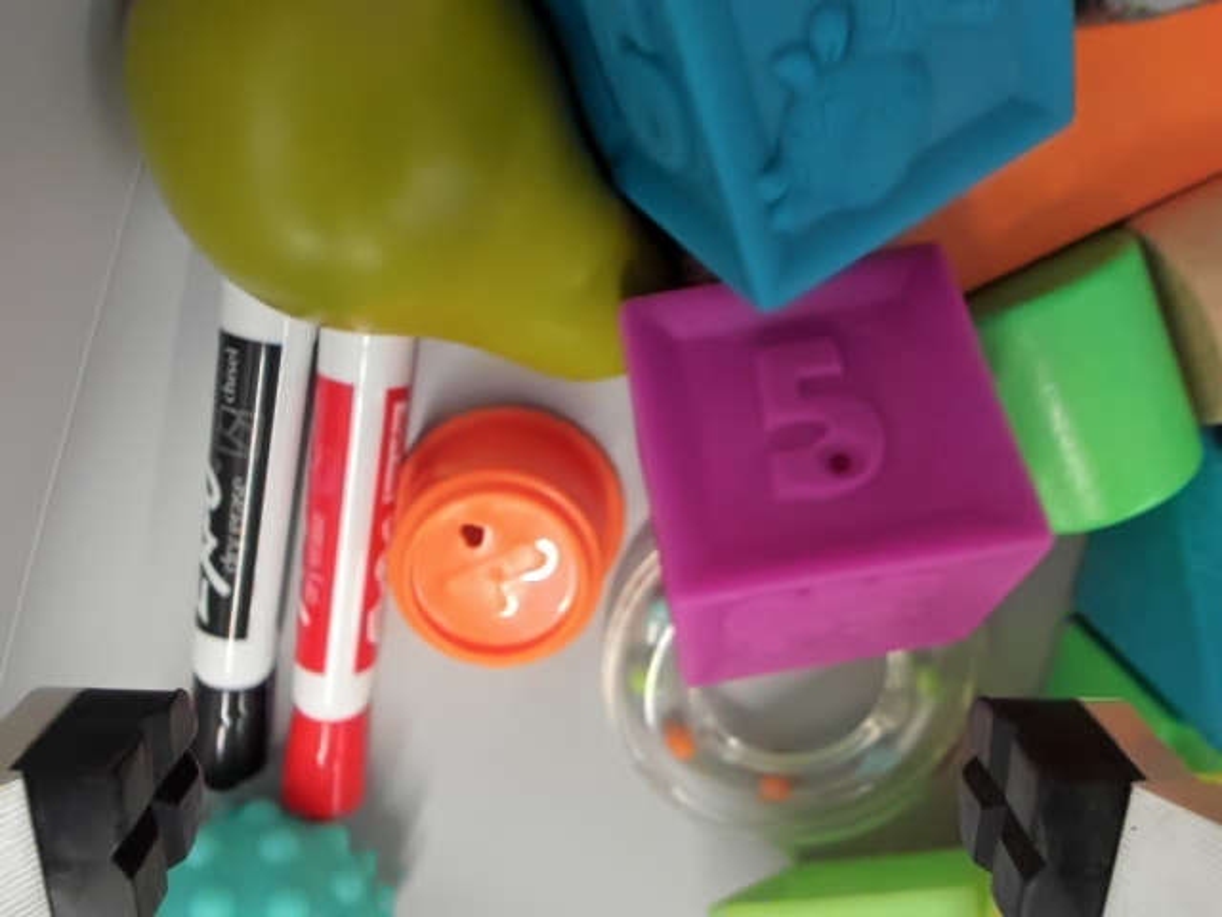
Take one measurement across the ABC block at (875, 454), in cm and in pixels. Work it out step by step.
Physical span ≈ 5.3 cm
Endpoints: (650, 495), (1009, 430)
Apparent span = sqrt((1009 - 650)^2 + (495 - 430)^2) = 365 px
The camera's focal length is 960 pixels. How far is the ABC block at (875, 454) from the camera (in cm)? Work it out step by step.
Distance = focal length * physical span / apparent span = 960 * 5.3 / 365 = 13.9 cm
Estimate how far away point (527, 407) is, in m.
0.197
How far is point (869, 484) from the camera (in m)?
0.142
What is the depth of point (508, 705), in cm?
22.2
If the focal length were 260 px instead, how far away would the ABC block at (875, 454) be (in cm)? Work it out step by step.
Distance = focal length * physical span / apparent span = 260 * 5.3 / 365 = 3.8 cm
